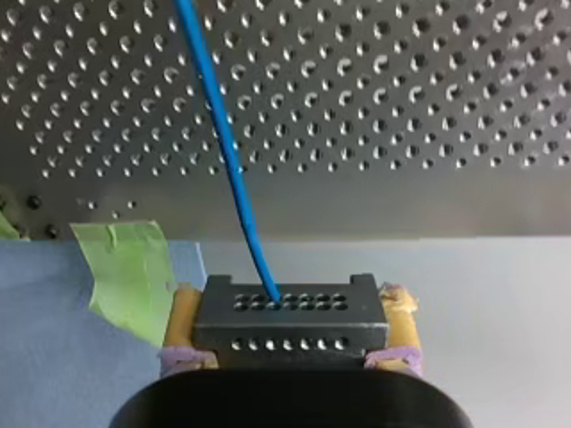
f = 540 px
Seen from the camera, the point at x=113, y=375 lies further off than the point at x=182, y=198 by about 18.3 centimeters.
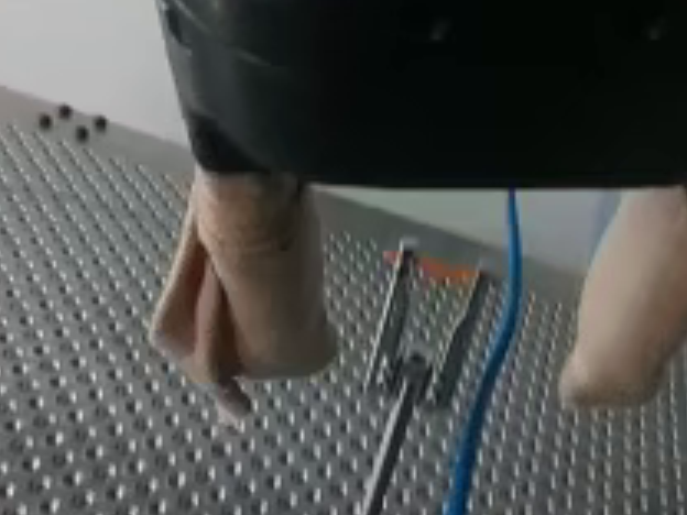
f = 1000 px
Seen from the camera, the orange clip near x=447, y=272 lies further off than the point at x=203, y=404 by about 19.8 centimeters.
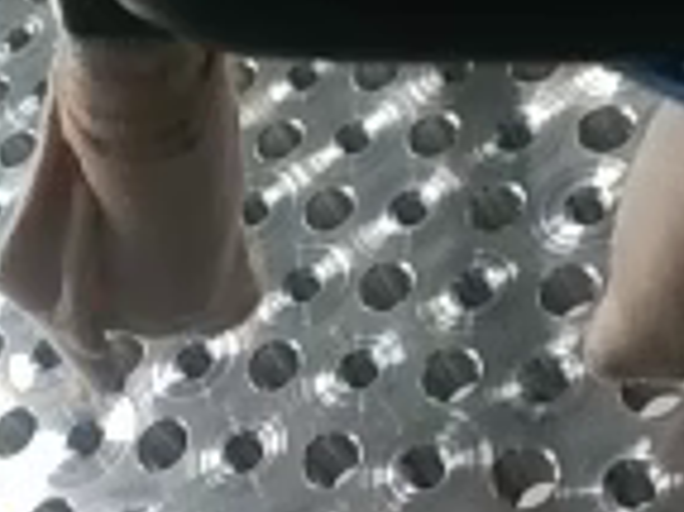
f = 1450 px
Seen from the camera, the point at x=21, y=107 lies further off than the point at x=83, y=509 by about 6.2 centimeters.
